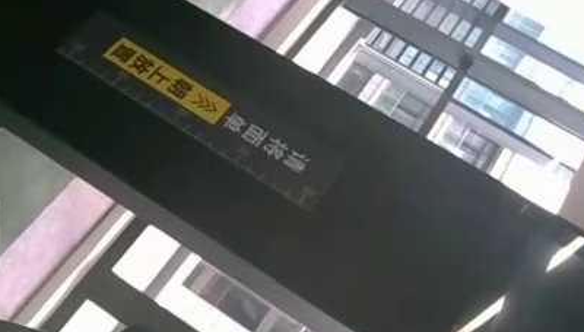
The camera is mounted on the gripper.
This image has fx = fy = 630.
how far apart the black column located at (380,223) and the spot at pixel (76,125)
19.7 cm

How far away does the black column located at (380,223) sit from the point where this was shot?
38.3 cm

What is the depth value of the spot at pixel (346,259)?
36.8 cm

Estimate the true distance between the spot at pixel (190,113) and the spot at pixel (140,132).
3.5 cm

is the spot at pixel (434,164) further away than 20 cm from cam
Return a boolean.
true

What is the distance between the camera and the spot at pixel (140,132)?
39.1 cm

